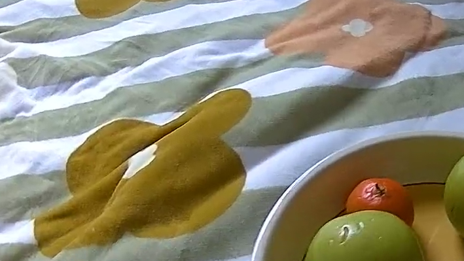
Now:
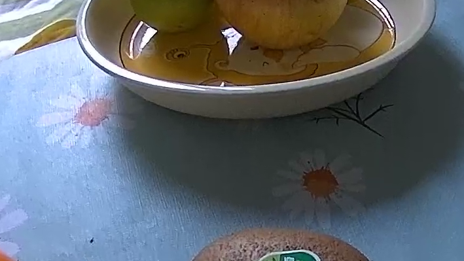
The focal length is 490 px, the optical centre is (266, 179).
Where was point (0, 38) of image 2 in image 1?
[47, 135]
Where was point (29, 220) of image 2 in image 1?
out of view
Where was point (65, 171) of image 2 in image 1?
out of view
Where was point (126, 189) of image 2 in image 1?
out of view
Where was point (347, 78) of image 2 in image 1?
out of view
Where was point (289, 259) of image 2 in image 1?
out of view
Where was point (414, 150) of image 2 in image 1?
out of view
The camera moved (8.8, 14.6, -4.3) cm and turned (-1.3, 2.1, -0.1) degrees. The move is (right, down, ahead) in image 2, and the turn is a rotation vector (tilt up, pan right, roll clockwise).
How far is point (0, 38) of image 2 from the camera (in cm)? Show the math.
In image 1: (47, 135)
Lens distortion: too large to triangulate
Estimated depth: about 66.7 cm
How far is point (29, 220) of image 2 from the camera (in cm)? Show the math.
In image 1: out of view, so can't triangulate
Estimated depth: about 19.7 cm
